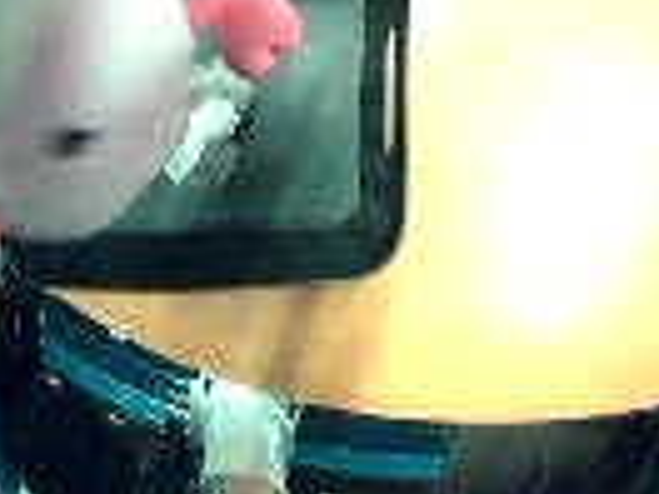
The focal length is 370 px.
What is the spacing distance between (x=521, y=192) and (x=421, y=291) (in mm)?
177

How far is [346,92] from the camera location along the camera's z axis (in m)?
0.387

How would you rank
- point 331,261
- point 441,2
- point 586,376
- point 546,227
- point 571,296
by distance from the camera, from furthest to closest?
point 586,376 → point 571,296 → point 546,227 → point 441,2 → point 331,261

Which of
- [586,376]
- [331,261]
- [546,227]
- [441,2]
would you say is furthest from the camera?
[586,376]

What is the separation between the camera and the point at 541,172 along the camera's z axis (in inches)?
16.64

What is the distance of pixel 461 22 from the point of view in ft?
1.208

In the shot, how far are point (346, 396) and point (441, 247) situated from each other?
0.222 metres

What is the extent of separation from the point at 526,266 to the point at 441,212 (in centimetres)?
14.8

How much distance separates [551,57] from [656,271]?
0.437m

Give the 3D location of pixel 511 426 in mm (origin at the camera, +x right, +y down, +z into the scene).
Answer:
(698, 848, 1539)

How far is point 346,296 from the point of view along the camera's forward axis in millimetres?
452

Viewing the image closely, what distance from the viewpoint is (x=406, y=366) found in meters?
0.483

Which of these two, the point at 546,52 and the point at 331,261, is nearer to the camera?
the point at 331,261

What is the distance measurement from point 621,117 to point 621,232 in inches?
7.44

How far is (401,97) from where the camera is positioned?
0.896 feet

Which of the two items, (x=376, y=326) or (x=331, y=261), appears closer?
(x=331, y=261)

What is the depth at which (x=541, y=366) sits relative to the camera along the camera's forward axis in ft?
1.665

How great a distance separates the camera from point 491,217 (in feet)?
1.426

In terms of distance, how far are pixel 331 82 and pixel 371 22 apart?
0.245 ft

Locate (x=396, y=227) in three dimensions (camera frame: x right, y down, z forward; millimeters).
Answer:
(52, -15, 302)

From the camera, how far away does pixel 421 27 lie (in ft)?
1.216

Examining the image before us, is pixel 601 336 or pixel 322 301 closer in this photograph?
pixel 322 301

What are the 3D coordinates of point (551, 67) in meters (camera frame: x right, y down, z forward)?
(0.267, -0.230, 0.382)
